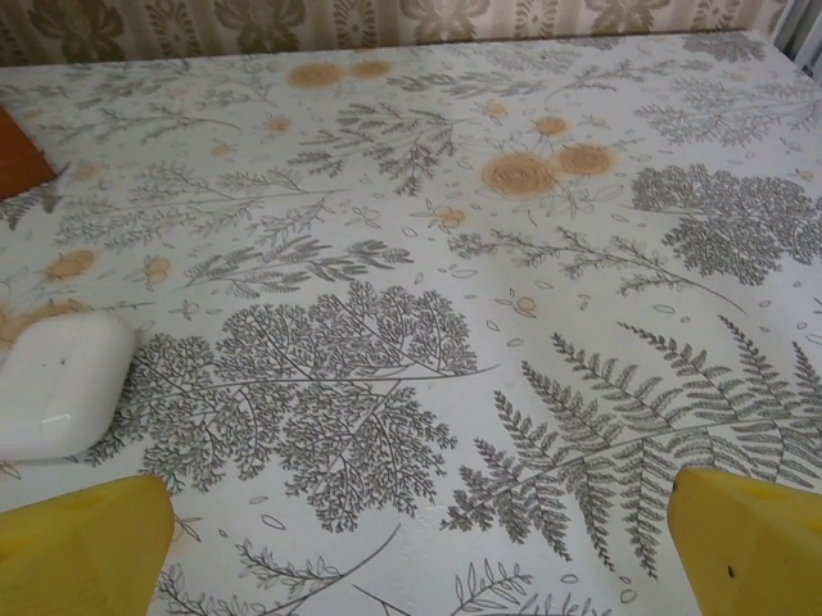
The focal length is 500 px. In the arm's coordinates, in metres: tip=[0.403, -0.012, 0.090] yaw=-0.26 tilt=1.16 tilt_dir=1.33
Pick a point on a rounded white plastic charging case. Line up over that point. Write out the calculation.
Rounded white plastic charging case: at (58, 385)
Spot straight below the gripper: (429, 592)
Offset right in the picture ≈ -0.130 m
Offset up in the picture ≈ 0.063 m
Picture right, in the arm's axes = (cos(yaw), sin(yaw)) = (cos(-0.26), sin(-0.26)) = (0.966, -0.257)
Picture up, in the arm's axes = (-sin(yaw), cos(yaw)) = (0.257, 0.966)
Move = offset right · picture right + offset up · picture up = -0.130 · (0.966, -0.257) + 0.063 · (0.257, 0.966) = (-0.109, 0.094) m
New position = tip + move = (0.403, -0.012) + (-0.109, 0.094) = (0.294, 0.082) m
Length of the move = √((-0.109)² + 0.094²) = 0.144 m
Lined up before moving (within 0.02 m)? 0.144 ≥ 0.02, so no
